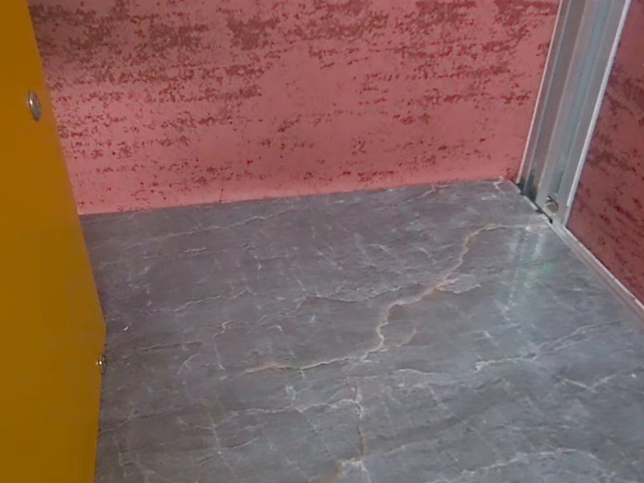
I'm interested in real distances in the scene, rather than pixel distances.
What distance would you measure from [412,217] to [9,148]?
303mm

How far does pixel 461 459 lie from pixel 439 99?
0.296 metres

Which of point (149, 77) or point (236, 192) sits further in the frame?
point (236, 192)

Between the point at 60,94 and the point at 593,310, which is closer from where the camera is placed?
the point at 593,310

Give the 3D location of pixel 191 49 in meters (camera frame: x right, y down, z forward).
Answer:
(-0.099, -0.131, 0.416)

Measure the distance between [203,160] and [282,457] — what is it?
0.900 ft

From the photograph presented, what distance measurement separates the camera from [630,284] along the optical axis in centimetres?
43.9

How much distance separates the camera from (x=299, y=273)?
0.368 metres

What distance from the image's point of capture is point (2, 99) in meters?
0.178

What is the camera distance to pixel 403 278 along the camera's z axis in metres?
0.366

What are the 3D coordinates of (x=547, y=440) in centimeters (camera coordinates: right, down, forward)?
(10.1, 8.6, 26.5)

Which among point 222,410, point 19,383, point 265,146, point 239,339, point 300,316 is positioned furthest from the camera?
point 265,146

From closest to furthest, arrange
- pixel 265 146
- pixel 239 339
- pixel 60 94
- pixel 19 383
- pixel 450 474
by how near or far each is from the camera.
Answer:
pixel 19 383 → pixel 450 474 → pixel 239 339 → pixel 60 94 → pixel 265 146

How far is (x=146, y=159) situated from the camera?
1.461ft

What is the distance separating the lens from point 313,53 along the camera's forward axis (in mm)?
436

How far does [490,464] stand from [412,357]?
0.070 metres

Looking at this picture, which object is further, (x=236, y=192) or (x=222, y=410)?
(x=236, y=192)

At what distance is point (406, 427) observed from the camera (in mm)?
266

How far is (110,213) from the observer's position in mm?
424

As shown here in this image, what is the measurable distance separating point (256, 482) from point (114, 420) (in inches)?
3.11

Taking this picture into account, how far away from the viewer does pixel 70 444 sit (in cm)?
20.0

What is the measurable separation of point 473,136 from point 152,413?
13.75 inches

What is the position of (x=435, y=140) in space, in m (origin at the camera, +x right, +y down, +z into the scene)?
(0.090, -0.076, 0.492)
